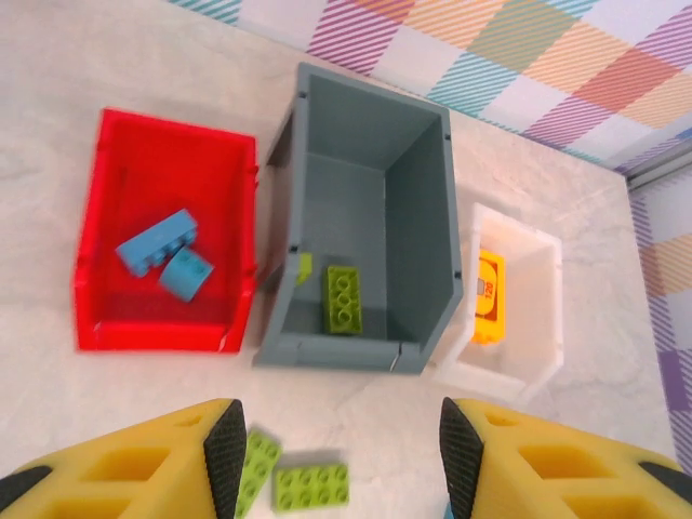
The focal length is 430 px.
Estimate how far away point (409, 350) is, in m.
0.376
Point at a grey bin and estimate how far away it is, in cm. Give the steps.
Position in the image: (416, 217)
Edge pixels: (355, 370), (376, 87)
Size in the image = sqrt((376 - 355)^2 + (370 - 87)^2) = 284 px
Physical size: about 25.5 cm
Distance = focal length * physical size / size in the image = 430 * 25.5 / 284 = 38.6 cm
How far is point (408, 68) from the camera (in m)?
0.542
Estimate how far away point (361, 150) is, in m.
0.467
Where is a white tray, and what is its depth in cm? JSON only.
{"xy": [541, 281], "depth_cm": 46.6}
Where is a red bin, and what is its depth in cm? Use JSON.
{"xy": [92, 269], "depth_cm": 29.0}
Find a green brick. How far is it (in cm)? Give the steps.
Position in the image: (344, 298)
Edge pixels: (322, 300), (360, 298)
Size in the image = sqrt((360 - 322)^2 + (300 - 298)^2) = 38 px
Physical size: about 3.8 cm
Distance = focal length * physical size / size in the image = 430 * 3.8 / 38 = 43.0 cm
